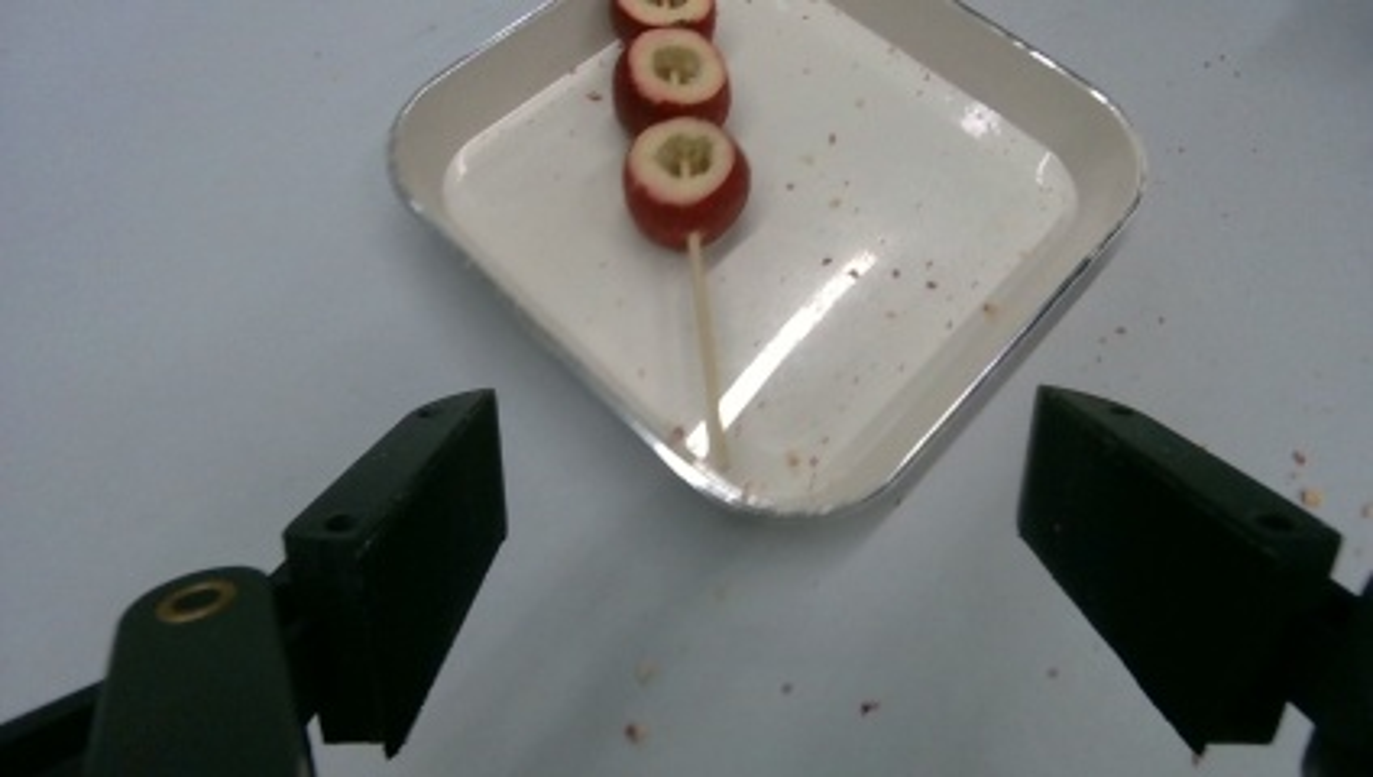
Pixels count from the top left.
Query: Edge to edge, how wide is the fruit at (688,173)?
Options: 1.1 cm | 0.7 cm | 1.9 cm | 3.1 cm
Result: 3.1 cm
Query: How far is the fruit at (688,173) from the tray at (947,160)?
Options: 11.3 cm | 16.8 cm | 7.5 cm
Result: 7.5 cm
